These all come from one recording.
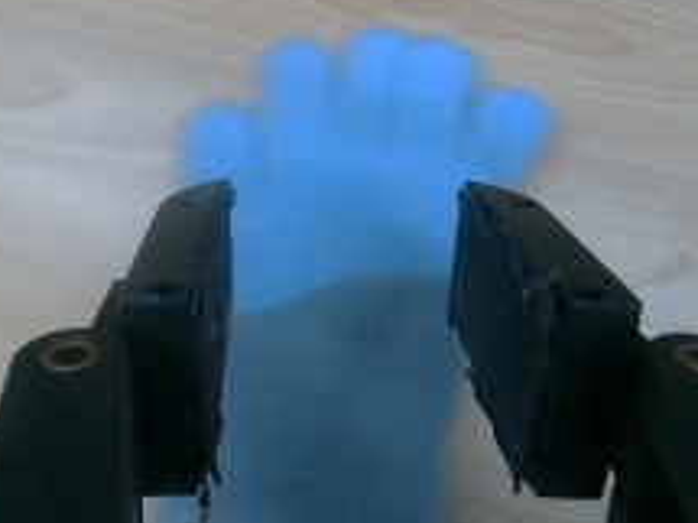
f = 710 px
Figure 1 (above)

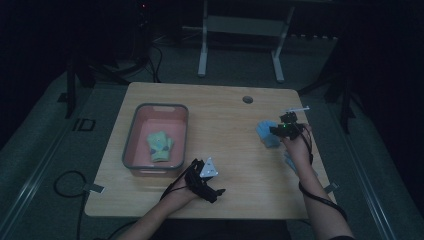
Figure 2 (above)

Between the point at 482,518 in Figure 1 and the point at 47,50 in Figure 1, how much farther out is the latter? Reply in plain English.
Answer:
1.2 inches, approximately.
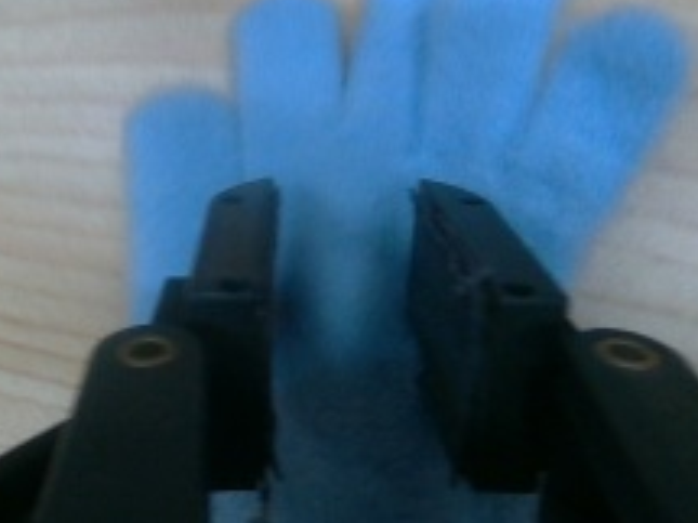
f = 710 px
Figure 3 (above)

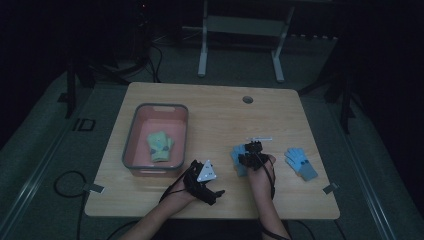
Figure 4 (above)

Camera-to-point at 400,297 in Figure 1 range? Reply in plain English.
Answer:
6.4 inches, roughly.
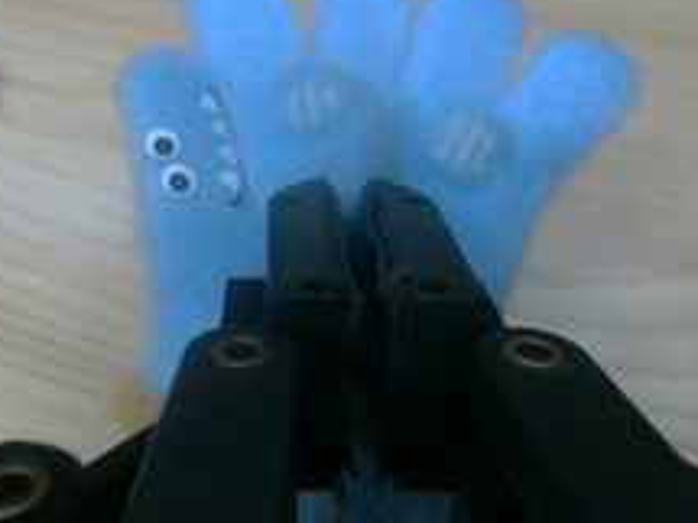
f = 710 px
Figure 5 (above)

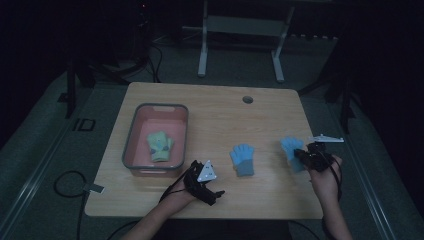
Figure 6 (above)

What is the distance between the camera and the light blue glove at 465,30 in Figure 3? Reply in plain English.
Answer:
Depth: 4.0 inches.
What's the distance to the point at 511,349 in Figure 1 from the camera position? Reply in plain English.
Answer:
It's 3.3 inches away.
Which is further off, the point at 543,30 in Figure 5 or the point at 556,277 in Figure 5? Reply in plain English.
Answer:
The point at 543,30 in Figure 5 is further.
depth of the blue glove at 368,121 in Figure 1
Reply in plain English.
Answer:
Somewhere near 6.7 inches.
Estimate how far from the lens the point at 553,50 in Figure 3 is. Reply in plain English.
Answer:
Depth: 4.2 inches.
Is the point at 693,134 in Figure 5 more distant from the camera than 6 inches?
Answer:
Yes.
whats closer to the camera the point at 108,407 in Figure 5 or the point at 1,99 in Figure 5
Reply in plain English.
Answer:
Should be the point at 108,407 in Figure 5.
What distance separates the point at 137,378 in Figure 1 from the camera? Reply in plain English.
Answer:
Looks like 2.9 inches.
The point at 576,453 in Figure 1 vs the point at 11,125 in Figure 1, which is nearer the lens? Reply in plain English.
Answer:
That's the point at 576,453 in Figure 1.
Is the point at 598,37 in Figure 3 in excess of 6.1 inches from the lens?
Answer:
No.
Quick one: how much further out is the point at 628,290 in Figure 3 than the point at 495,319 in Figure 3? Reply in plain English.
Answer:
Just about 1.8 inches.
